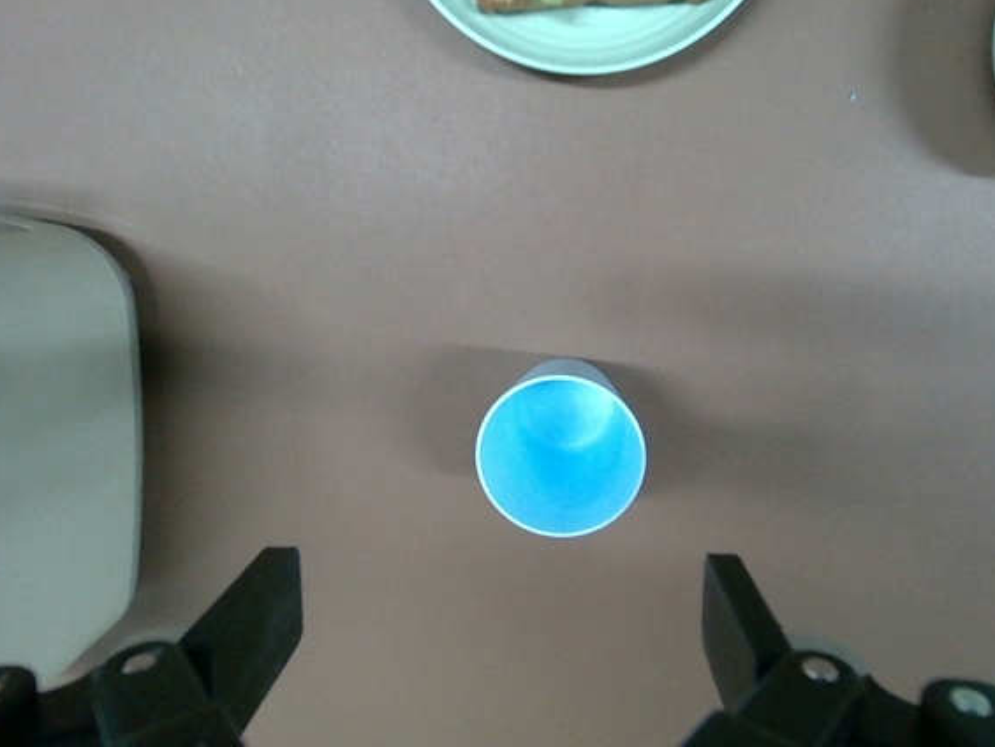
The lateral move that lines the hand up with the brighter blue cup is 0.8 in to the right.
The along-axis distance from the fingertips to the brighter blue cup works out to 9.0 in.
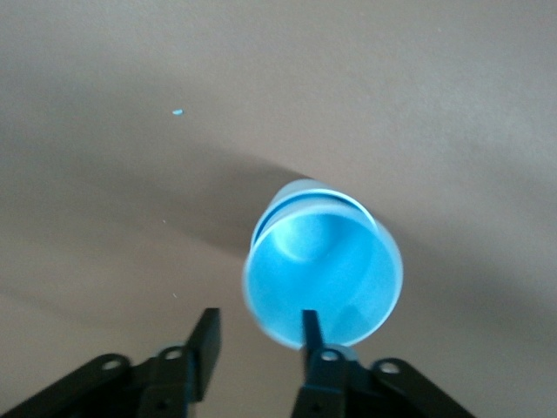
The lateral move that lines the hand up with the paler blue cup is 1.7 in to the right.
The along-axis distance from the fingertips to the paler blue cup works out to 4.5 in.
